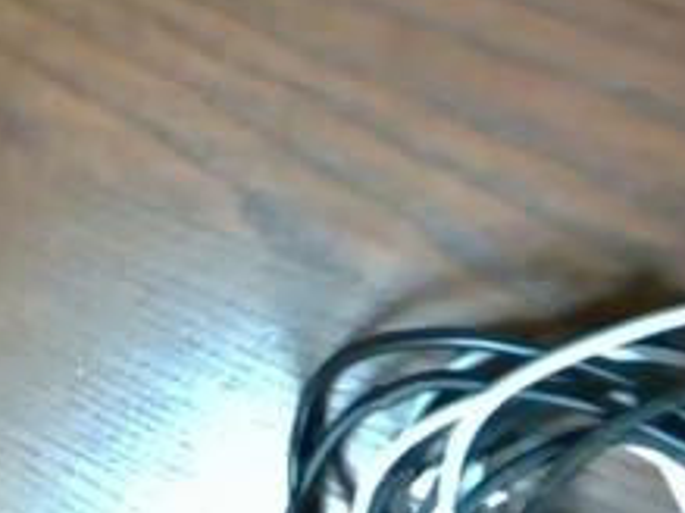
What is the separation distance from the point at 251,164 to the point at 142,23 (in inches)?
1.87

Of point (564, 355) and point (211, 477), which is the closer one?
point (564, 355)

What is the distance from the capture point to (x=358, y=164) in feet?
0.825

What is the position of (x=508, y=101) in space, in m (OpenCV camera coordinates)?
(0.036, -0.035, 0.242)

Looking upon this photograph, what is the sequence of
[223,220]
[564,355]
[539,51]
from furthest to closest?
[223,220], [539,51], [564,355]

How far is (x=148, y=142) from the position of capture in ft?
0.863

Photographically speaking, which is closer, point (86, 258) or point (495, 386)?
point (495, 386)

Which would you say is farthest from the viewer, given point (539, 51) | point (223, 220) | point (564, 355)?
point (223, 220)

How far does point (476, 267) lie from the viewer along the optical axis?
0.248 m

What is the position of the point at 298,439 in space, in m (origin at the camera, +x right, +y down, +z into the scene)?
(-0.012, 0.046, 0.260)

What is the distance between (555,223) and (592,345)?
0.116 feet

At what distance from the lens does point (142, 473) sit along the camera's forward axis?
273mm

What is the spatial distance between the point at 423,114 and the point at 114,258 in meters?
0.089

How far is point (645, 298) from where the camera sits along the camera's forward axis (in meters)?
0.240

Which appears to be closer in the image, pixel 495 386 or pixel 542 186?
pixel 495 386

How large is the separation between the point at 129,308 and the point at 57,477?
2.17 inches

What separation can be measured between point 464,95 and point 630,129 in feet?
0.117

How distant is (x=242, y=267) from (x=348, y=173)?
0.036 m

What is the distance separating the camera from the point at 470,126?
0.245 m

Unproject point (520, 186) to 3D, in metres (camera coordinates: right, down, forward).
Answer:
(0.039, -0.016, 0.244)

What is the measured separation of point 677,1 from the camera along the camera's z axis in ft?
0.764

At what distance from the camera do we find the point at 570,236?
0.796 feet

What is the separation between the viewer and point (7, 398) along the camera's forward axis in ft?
0.923
